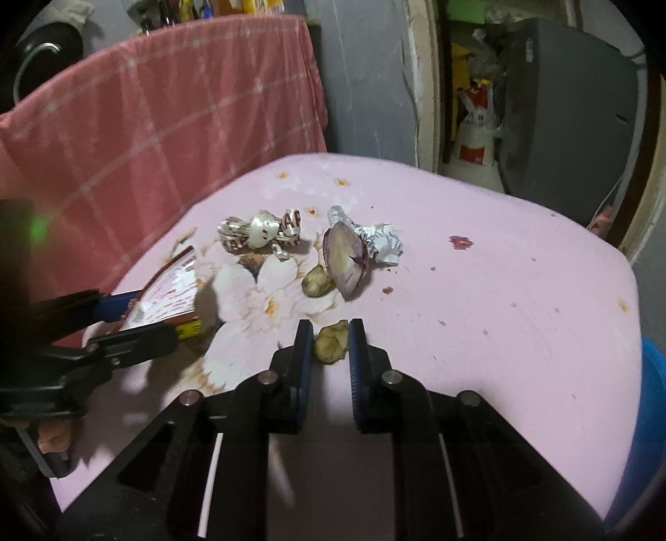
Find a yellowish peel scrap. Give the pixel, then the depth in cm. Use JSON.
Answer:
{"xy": [331, 343], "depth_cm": 11.7}

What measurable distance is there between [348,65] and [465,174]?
37.85 inches

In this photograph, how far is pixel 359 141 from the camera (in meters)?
0.601

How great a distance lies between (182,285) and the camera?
0.437 ft

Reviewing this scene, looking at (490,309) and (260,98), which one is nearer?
(490,309)

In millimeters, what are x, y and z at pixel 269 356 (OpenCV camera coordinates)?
(-30, 47, 124)

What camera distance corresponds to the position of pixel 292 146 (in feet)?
1.497

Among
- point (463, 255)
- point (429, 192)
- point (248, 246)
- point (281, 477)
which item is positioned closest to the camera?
point (281, 477)

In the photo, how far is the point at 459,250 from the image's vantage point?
15.9 centimetres

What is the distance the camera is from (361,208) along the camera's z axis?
0.695ft

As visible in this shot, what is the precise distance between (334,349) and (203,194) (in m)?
0.308

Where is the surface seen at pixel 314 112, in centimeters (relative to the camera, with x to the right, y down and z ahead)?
(-3.0, -32.7, 47.8)

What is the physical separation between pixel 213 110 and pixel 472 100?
1.337m

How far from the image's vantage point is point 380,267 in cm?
16.5

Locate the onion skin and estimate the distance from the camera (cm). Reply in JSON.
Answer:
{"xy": [346, 258], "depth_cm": 14.0}

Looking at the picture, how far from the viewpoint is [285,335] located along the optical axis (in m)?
0.133

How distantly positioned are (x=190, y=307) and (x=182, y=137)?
0.845 feet

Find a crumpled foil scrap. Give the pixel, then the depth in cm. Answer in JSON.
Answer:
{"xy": [383, 244], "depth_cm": 16.4}

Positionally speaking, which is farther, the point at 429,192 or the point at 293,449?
the point at 429,192

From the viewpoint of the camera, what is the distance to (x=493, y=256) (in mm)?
148

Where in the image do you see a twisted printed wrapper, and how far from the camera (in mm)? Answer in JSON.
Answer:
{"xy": [262, 233], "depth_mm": 177}
